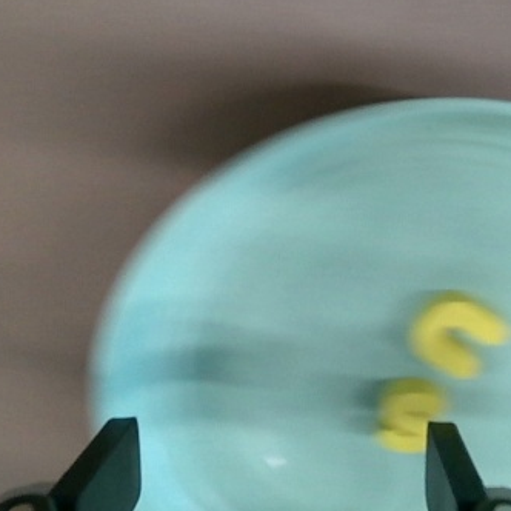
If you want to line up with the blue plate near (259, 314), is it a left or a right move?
left
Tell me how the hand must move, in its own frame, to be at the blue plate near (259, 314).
left by 0.4 inches, up by 1.2 inches, forward by 1.1 inches
